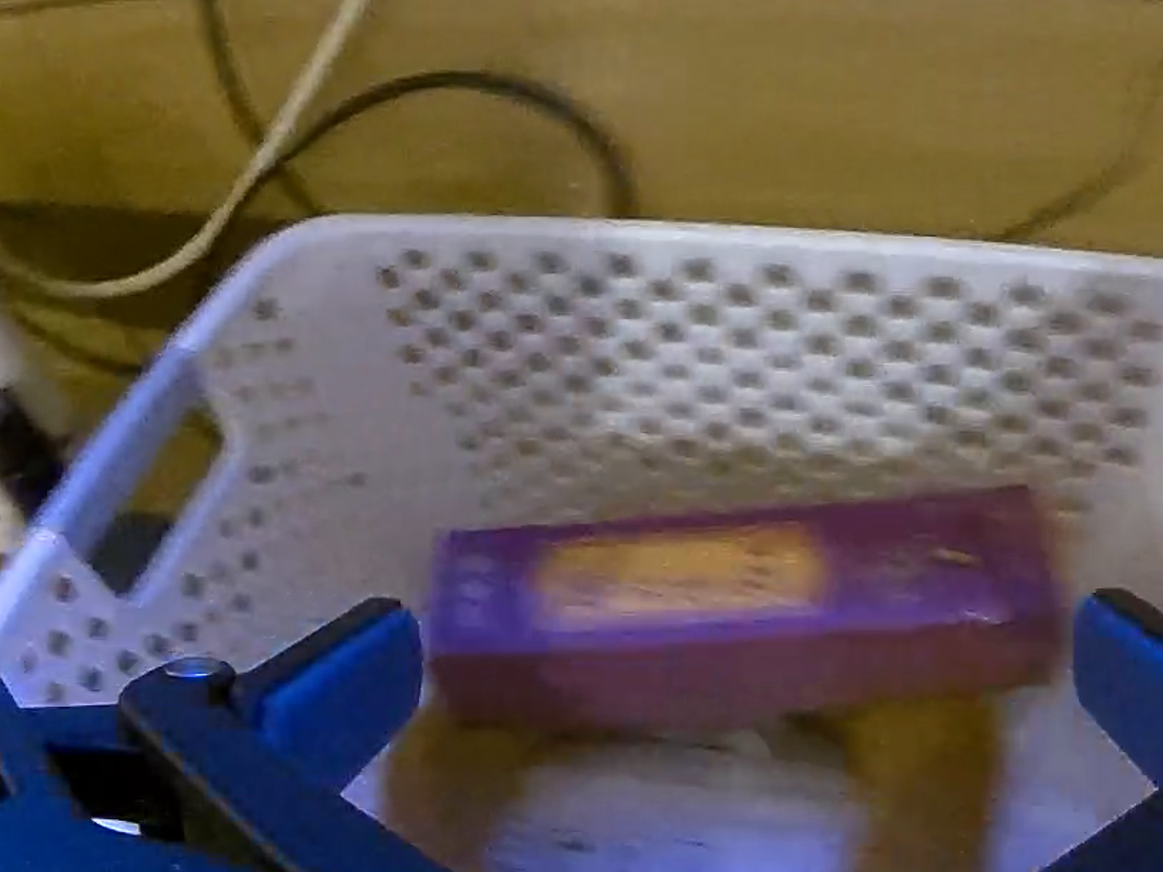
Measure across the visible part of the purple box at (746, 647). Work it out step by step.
Real size ≈ 5.9 cm
Endpoints: (736, 513), (752, 721)
Size in pixels = √((752 − 736)² + (721 − 513)²) = 209 px
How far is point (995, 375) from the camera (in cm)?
29.5
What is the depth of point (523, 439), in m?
0.356
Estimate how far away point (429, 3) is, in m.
0.359
